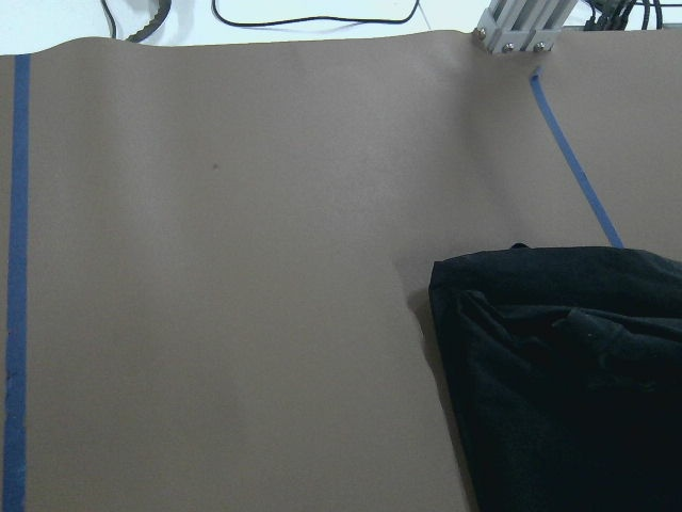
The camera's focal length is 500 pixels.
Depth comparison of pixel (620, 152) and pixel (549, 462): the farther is pixel (620, 152).
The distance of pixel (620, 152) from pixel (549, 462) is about 27.1 cm.
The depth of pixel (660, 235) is 38.0 cm.
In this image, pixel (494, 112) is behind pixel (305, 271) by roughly 9.1 cm.
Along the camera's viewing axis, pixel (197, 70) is 37.7 cm out.
